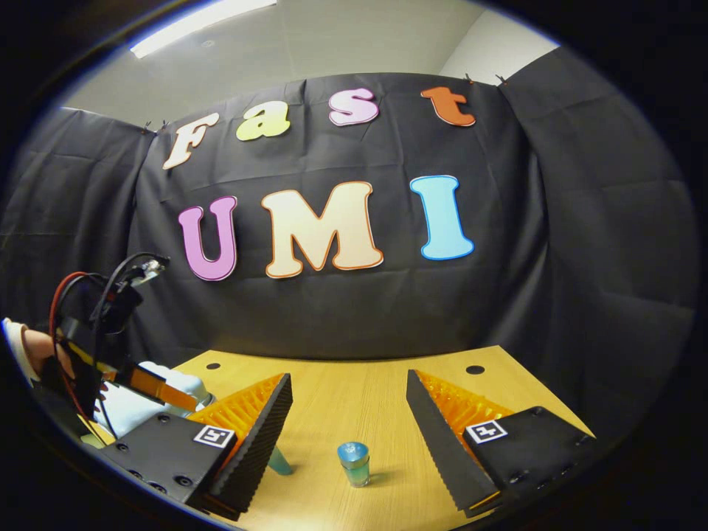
The distance from the surface at (405, 238) to the surface at (222, 165) is 0.74 metres.
The surface at (177, 299) lies at a distance from the surface at (546, 277) of about 1.43 metres.
Of the surface at (177, 299) and the surface at (332, 407), the camera is farther from the surface at (177, 299).
The distance from the camera to the surface at (262, 341) is 0.73 metres.
The camera sees the surface at (546, 277) at a depth of 0.69 metres.
The surface at (341, 372) lies at a distance from the surface at (332, 407) of about 0.18 metres.
